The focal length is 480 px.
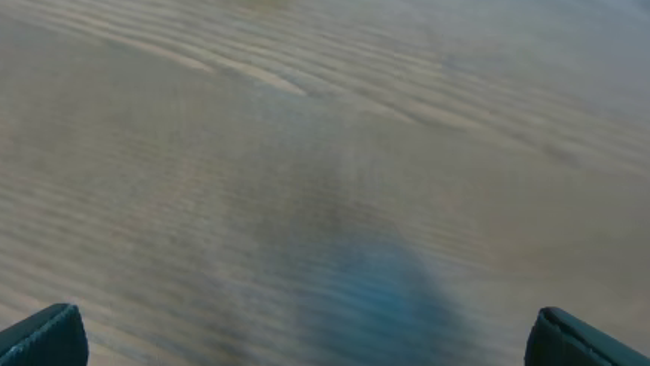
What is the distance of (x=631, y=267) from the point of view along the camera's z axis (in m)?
0.275

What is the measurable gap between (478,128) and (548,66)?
10.8cm

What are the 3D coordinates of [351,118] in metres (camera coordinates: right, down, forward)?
(0.017, -0.041, 0.305)

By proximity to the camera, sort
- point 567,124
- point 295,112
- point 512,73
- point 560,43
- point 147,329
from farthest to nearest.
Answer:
point 560,43 > point 512,73 > point 567,124 > point 295,112 > point 147,329

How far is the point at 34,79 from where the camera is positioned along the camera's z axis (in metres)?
0.277

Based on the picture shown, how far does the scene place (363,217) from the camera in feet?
0.857

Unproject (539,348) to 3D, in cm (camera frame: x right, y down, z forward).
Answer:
(4.1, 3.2, 9.5)

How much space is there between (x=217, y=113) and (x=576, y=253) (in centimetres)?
21.8

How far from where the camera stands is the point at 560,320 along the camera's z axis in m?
0.089

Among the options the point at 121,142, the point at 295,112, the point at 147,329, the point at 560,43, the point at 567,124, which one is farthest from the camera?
the point at 560,43

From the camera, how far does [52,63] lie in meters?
0.287

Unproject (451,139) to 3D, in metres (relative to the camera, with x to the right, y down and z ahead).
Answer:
(0.080, -0.028, 0.310)

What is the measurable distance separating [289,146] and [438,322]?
12.4 cm

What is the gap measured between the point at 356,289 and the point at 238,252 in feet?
0.195

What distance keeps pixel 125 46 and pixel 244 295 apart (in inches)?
7.42

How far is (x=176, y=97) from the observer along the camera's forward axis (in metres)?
0.289

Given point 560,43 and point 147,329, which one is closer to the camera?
point 147,329

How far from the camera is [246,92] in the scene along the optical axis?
301 millimetres

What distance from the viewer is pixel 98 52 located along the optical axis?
0.300 metres

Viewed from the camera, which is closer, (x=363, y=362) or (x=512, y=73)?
(x=363, y=362)

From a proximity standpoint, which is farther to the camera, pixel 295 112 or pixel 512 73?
pixel 512 73

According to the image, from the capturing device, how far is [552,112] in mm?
345

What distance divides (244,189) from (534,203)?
170mm
